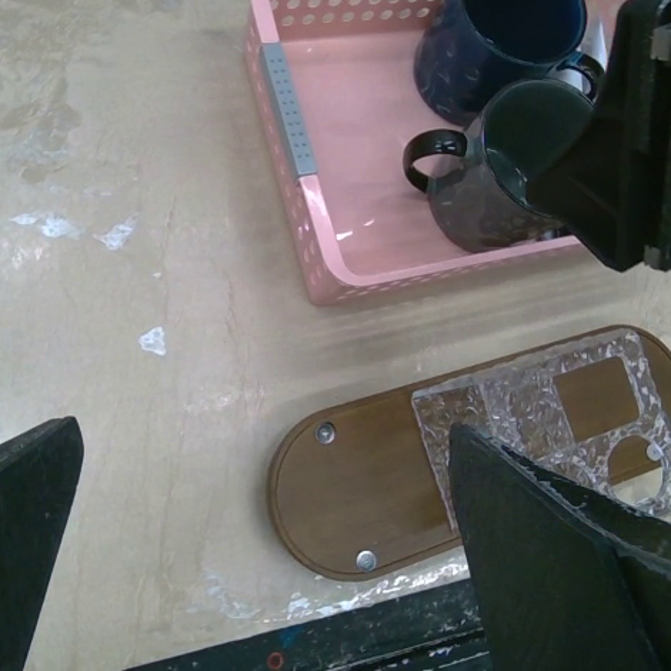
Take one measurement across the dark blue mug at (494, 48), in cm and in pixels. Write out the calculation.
Real size ≈ 11.0 cm
Edges: (415, 66), (585, 28)
Size in pixels = √((585 − 415)² + (66 − 28)²) = 174 px
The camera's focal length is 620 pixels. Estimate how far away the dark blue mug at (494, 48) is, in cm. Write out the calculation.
Depth = focal length × real size / size in pixels = 620 × 11.0 / 174 = 39.2 cm
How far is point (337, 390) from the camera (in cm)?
39.8
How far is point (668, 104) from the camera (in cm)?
20.9
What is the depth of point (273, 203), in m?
0.412
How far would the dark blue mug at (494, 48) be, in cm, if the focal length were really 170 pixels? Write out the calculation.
Depth = focal length × real size / size in pixels = 170 × 11.0 / 174 = 10.7 cm
